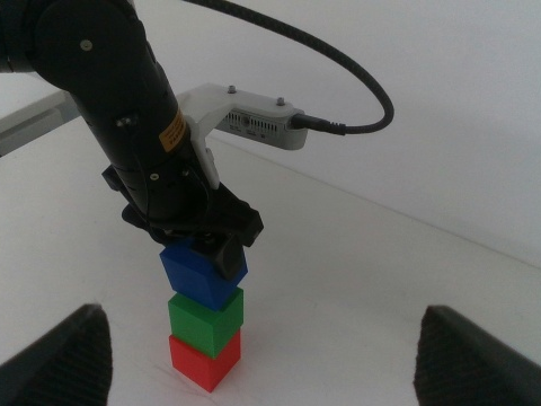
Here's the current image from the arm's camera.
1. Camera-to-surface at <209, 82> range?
Looks like 79.0 cm.
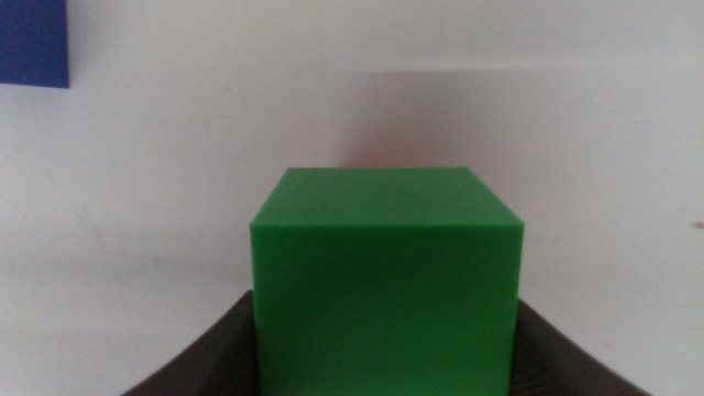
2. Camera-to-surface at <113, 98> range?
Looks like 22.3 cm.
